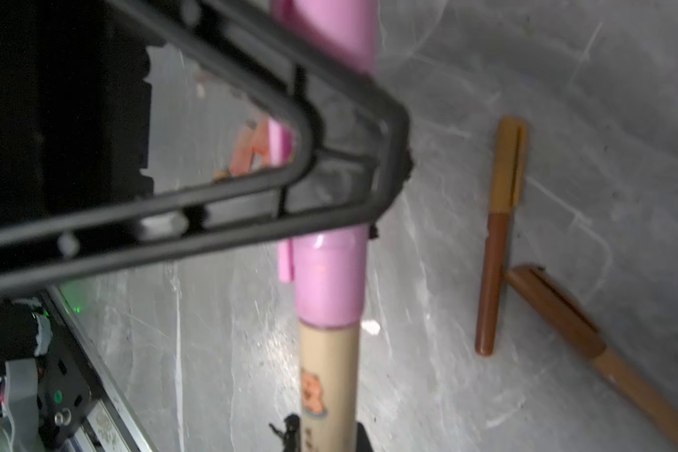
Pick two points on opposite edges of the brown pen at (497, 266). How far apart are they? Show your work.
Real size ≈ 13.5 cm
Opposite edges: (487, 355), (514, 118)
Size in the image = √((514 − 487)² + (355 − 118)²) = 239 px
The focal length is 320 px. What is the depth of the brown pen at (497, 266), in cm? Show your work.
Distance from the camera = focal length × real size ÷ size in the image = 320 × 13.5 ÷ 239 = 18.1 cm
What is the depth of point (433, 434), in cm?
20.1
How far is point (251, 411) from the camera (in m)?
0.24
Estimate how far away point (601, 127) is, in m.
0.19
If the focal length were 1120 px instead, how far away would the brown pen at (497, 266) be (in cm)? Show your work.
Distance from the camera = focal length × real size ÷ size in the image = 1120 × 13.5 ÷ 239 = 63.3 cm
